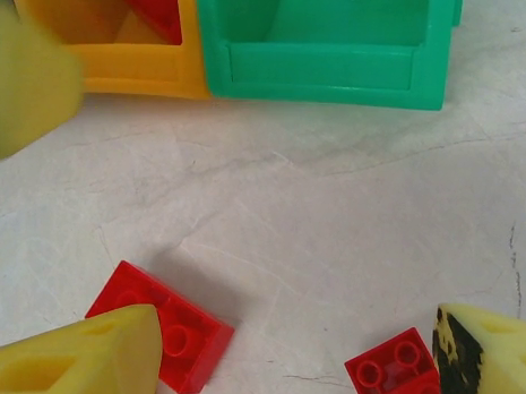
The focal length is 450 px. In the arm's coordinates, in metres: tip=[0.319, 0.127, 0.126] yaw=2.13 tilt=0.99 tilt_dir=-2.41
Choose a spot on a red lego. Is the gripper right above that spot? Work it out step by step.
Red lego: pixel (195, 339)
Where the gripper would land: (357, 363)
Error right in the image ~ -0.069 m
Error up in the image ~ 0.012 m
Image right, in the arm's axes = (cos(yaw), sin(yaw)) = (cos(2.13), sin(2.13)) = (-0.531, 0.848)
Image up, in the arm's axes = (-sin(yaw), cos(yaw)) = (-0.848, -0.531)
Move = error right * image right + error up * image up = -0.069 * (-0.531, 0.848) + 0.012 * (-0.848, -0.531) = (0.026, -0.065) m
Target = tip + move = (0.319, 0.127) + (0.026, -0.065) = (0.345, 0.062) m
Distance to move = sqrt(0.026**2 + (-0.065)**2) = 0.070 m
Lined up (within 0.02 m)? 0.070 >= 0.02, so no
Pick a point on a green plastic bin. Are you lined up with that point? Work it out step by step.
Green plastic bin: pixel (298, 27)
Where the gripper would land: (357, 363)
Error right in the image ~ -0.022 m
Error up in the image ~ 0.194 m
Image right, in the arm's axes = (cos(yaw), sin(yaw)) = (cos(2.13), sin(2.13)) = (-0.531, 0.848)
Image up, in the arm's axes = (-sin(yaw), cos(yaw)) = (-0.848, -0.531)
Move = error right * image right + error up * image up = -0.022 * (-0.531, 0.848) + 0.194 * (-0.848, -0.531) = (-0.153, -0.122) m
Target = tip + move = (0.319, 0.127) + (-0.153, -0.122) = (0.166, 0.005) m
Distance to move = sqrt((-0.153)**2 + (-0.122)**2) = 0.196 m
Lined up (within 0.02 m)? 0.196 >= 0.02, so no
